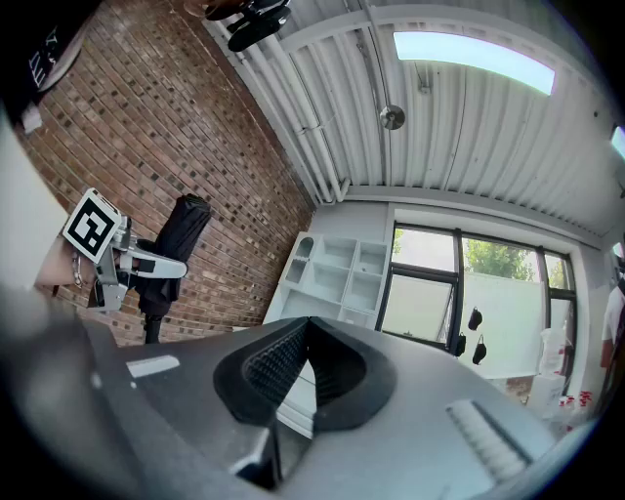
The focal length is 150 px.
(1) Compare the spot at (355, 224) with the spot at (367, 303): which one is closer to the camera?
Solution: spot at (367, 303)
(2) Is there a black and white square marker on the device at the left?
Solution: Yes, a square marker with a black and white pattern is on it.
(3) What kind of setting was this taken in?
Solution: Indoor room with a corrugated ceiling
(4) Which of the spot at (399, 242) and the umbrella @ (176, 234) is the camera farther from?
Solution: spot at (399, 242)
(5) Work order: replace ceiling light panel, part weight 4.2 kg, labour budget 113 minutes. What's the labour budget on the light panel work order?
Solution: The labour budget is 113 minutes.
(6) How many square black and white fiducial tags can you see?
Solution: There is one tag visible.
